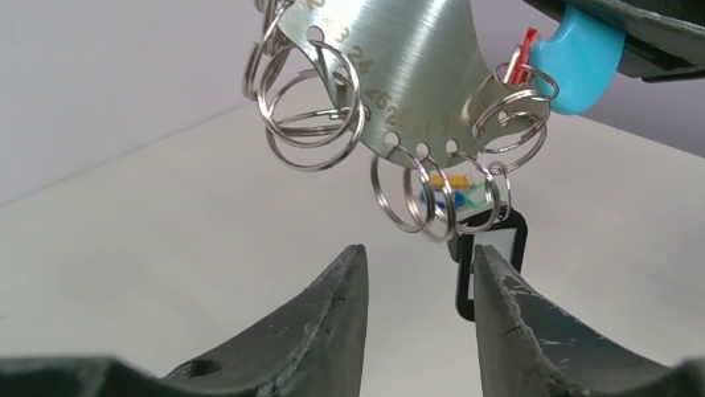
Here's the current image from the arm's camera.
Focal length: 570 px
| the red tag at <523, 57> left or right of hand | right |
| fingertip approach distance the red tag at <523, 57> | 5 centimetres |
